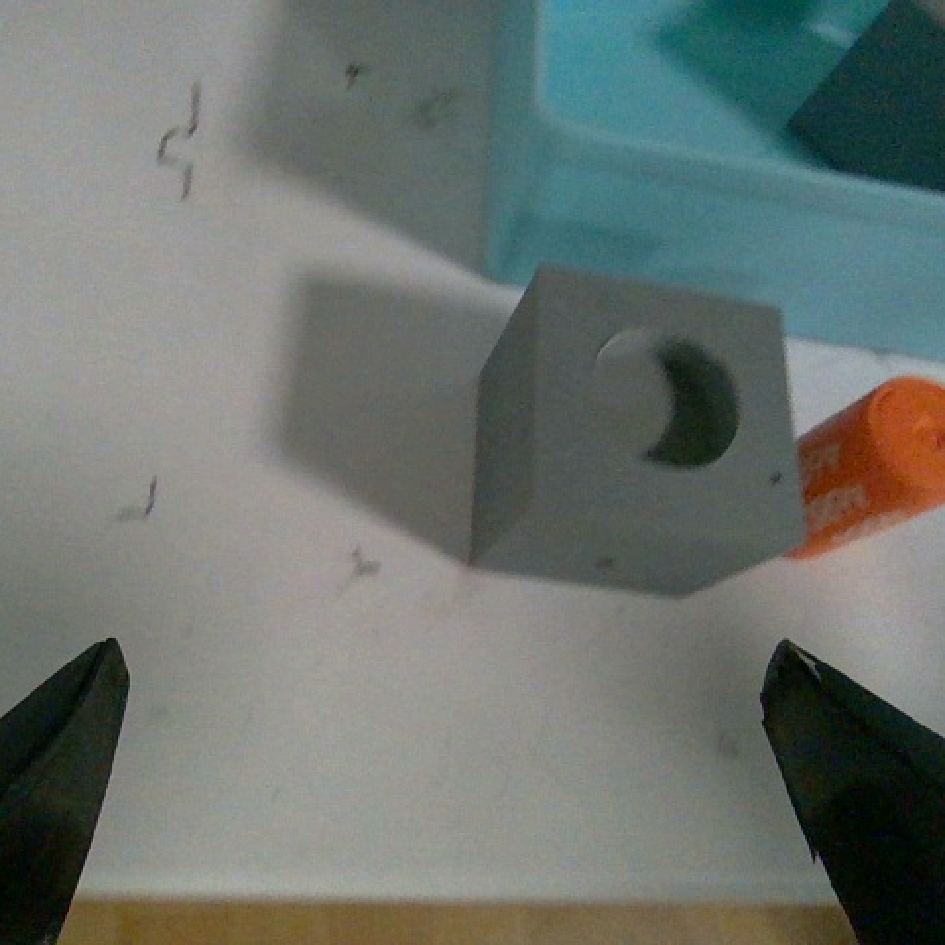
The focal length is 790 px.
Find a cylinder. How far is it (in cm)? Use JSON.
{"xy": [884, 465], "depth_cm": 26.6}
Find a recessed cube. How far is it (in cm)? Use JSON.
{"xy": [634, 432], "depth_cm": 26.7}
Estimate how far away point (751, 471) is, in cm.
25.5
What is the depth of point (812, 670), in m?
0.092
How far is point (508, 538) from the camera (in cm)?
27.2
